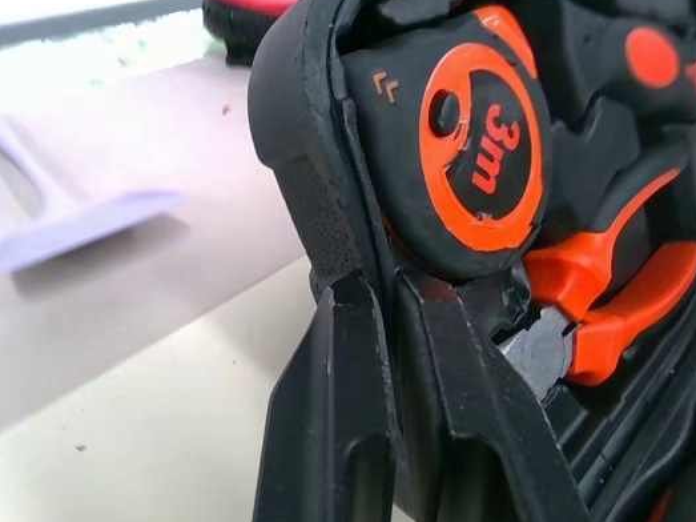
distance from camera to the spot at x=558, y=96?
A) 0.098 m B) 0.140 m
B)
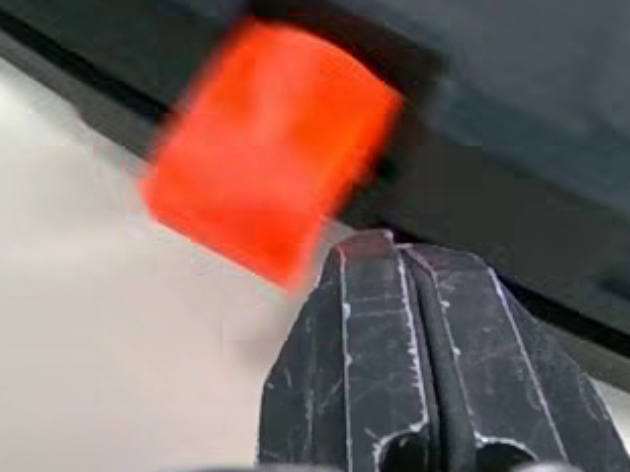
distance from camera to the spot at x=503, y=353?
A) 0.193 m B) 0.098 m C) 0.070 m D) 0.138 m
C)
